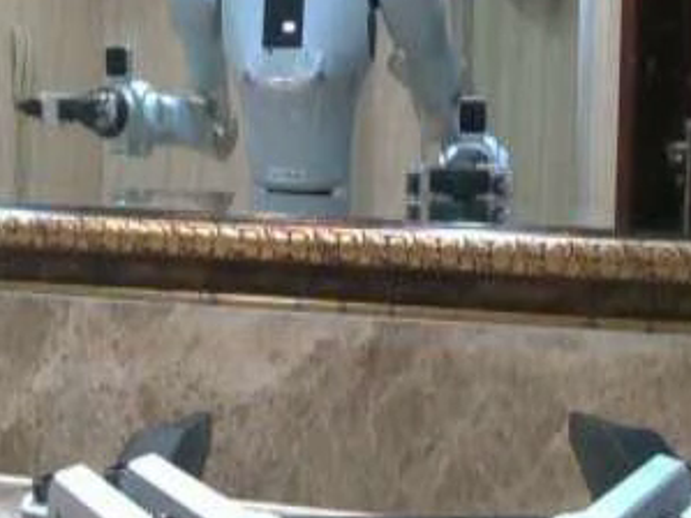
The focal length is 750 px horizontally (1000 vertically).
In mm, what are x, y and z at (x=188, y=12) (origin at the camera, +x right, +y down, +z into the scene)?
(-298, -350, 1406)

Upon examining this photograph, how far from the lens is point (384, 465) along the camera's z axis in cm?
62.1

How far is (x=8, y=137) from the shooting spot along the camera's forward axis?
2335mm

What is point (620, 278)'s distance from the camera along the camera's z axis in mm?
585

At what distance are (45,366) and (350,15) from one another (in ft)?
2.667

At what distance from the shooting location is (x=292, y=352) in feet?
2.067

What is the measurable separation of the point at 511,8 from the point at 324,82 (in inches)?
55.21

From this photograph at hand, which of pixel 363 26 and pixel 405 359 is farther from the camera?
pixel 363 26

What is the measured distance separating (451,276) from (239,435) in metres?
0.203

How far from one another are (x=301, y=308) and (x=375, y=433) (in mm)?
97

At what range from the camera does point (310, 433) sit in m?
0.630

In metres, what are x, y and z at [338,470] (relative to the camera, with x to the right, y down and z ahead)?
(-0.006, 0.129, 0.627)

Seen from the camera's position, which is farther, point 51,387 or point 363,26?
point 363,26

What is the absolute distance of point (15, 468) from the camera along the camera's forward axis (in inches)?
26.24

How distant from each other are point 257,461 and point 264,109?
74.5 cm

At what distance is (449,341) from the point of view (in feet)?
2.002

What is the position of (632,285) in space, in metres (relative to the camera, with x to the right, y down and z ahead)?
(0.224, 0.015, 0.587)

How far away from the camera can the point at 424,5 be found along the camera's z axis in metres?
1.324

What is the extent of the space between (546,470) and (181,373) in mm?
306

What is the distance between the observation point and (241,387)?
63.7cm
